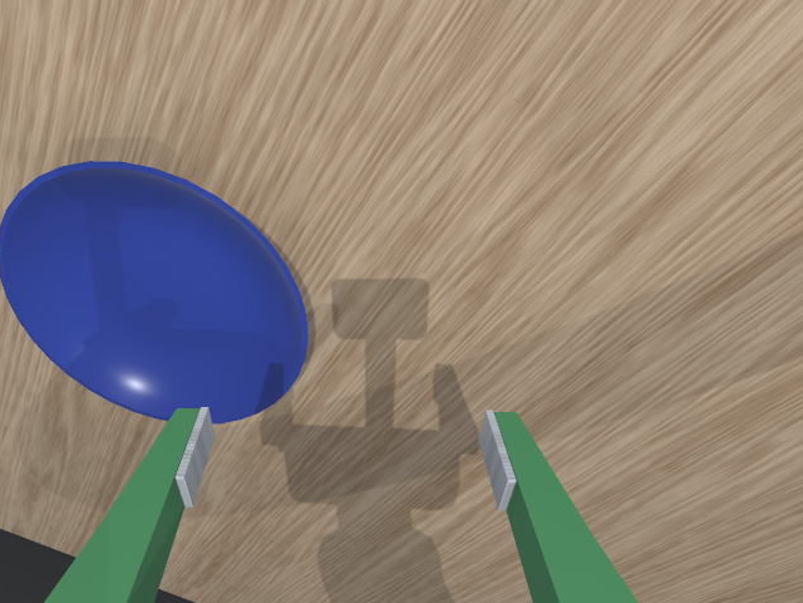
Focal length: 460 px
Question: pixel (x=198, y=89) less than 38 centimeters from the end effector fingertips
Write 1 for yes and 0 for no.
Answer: 1

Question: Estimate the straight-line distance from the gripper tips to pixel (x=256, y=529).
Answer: The distance separating pixel (x=256, y=529) from the fingertips is 32.7 centimeters.

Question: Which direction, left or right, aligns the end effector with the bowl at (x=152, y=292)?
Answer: Measured against the claw, the bowl at (x=152, y=292) lies left.

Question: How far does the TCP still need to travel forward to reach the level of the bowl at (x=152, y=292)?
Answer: Moving straight along its axis, the tool tip reaches the level of the bowl at (x=152, y=292) after 13.4 centimeters.

